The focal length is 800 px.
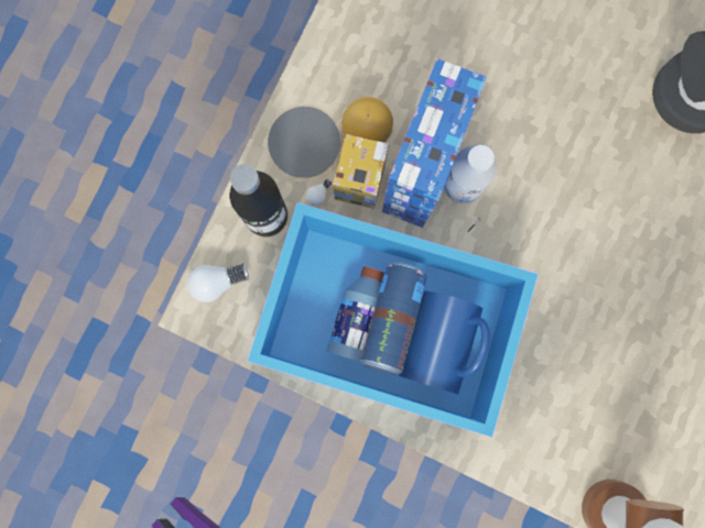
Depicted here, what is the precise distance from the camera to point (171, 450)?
1.739 meters

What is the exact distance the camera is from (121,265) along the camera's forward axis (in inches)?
70.31

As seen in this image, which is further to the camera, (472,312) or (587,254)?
(587,254)

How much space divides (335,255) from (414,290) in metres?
0.142

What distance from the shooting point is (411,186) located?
87.7 cm

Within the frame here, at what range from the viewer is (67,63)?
1.841 meters

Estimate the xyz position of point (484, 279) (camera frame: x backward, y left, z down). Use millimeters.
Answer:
(-1052, -172, 21)

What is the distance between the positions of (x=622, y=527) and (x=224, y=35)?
1.383 meters

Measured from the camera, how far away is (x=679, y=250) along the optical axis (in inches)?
42.59

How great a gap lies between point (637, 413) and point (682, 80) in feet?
1.411

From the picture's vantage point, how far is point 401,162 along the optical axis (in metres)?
0.877

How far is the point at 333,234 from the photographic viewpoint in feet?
3.469

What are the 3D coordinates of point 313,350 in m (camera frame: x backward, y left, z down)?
(-1.062, 0.052, 0.115)

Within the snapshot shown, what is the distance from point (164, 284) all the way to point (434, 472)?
725 millimetres

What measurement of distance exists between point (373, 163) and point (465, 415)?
1.150 ft

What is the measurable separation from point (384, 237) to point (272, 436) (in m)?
0.908

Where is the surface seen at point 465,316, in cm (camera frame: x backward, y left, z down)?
(-99.2, -13.9, 6.5)

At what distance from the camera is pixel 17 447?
5.703 ft

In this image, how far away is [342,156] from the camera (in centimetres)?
99.5
